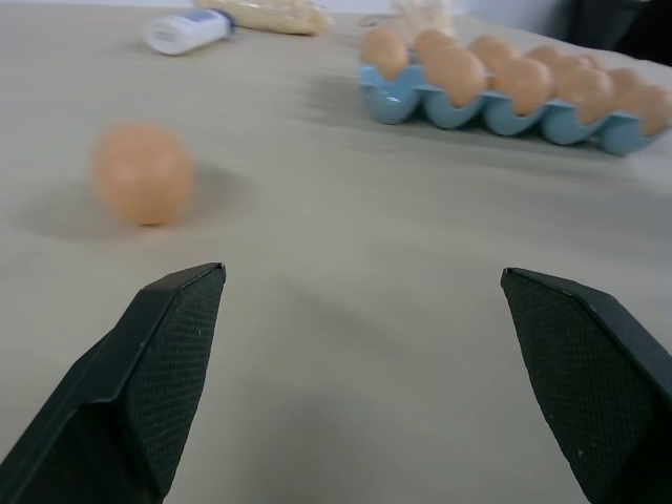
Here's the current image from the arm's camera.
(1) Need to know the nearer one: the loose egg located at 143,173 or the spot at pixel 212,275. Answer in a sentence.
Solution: Checking the loose egg located at 143,173 against the spot at pixel 212,275, the one with less depth is the spot at pixel 212,275.
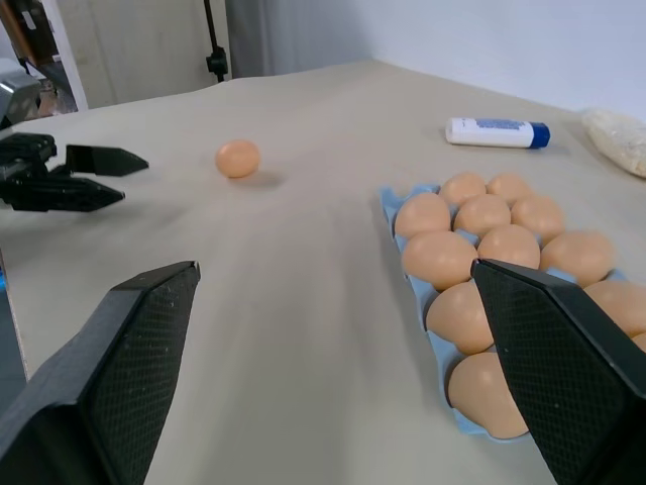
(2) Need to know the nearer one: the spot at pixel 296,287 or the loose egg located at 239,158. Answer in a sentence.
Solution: Checking the spot at pixel 296,287 against the loose egg located at 239,158, the one with less depth is the spot at pixel 296,287.
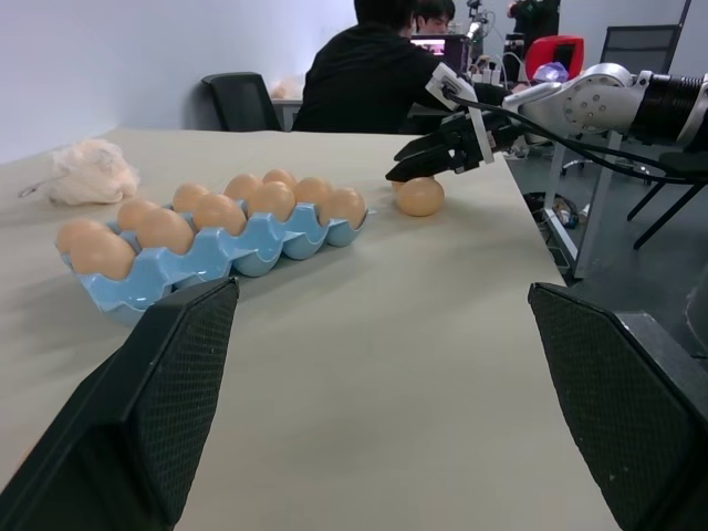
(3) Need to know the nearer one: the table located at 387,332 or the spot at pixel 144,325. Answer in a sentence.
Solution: Checking the table located at 387,332 against the spot at pixel 144,325, the one with less depth is the spot at pixel 144,325.
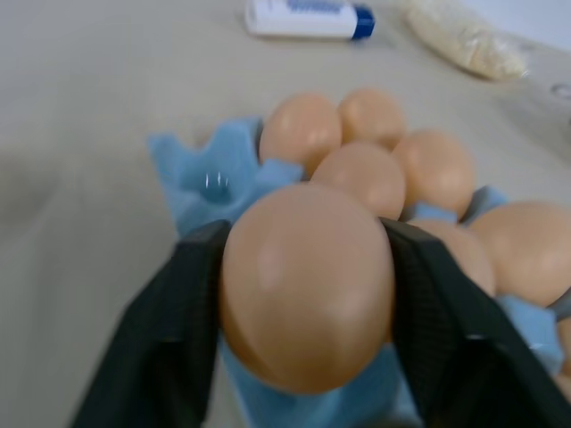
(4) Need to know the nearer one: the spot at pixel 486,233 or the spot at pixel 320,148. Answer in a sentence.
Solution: Checking the spot at pixel 486,233 against the spot at pixel 320,148, the one with less depth is the spot at pixel 486,233.
